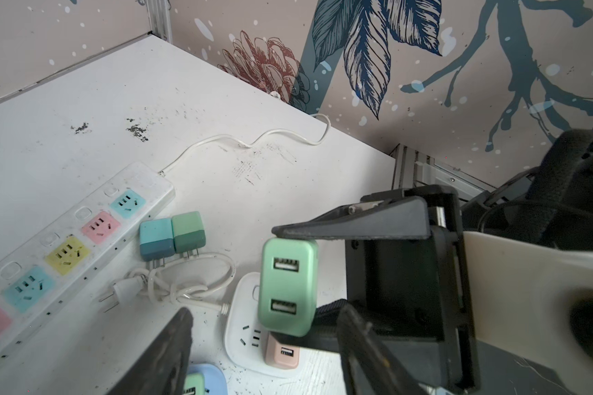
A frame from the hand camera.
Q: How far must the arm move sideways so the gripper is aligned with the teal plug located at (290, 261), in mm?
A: 13 mm to the right
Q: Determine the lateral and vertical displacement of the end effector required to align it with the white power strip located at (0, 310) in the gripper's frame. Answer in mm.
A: 265 mm to the left, 123 mm down
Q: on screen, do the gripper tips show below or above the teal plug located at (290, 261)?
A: below
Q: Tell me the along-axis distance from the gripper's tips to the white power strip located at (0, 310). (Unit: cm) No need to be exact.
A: ~10 cm
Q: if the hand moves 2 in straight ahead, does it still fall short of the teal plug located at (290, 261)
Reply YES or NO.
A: NO
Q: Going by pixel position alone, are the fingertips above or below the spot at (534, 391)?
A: above
